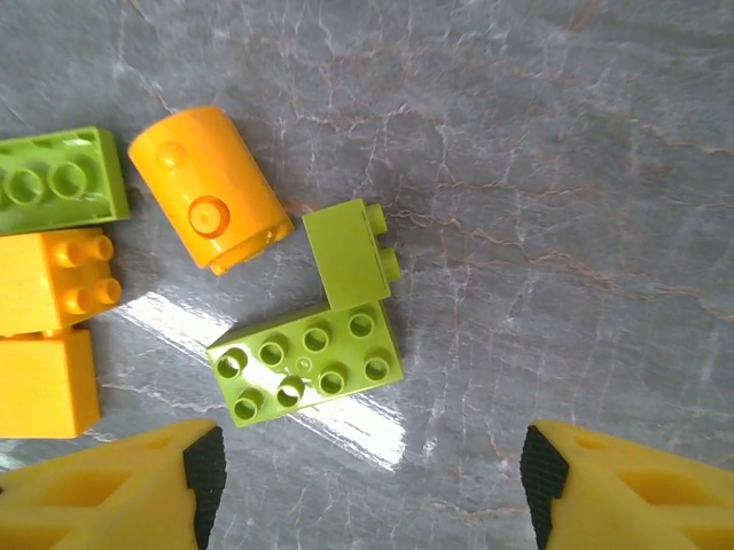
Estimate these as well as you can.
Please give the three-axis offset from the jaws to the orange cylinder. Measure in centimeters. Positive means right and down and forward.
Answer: [-5.0, -3.6, +6.6]
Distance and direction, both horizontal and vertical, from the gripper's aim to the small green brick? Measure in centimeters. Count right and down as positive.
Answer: [-0.8, -1.7]
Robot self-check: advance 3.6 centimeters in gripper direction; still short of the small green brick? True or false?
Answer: true
